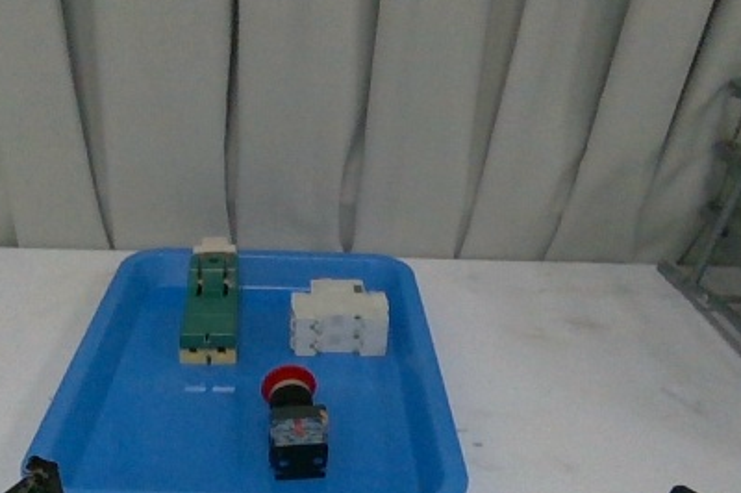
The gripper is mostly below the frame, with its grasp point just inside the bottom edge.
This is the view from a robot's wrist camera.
[request] If you want to line up with the blue tray at pixel <119, 445>, is it a left or a right move?
[reply] Left.
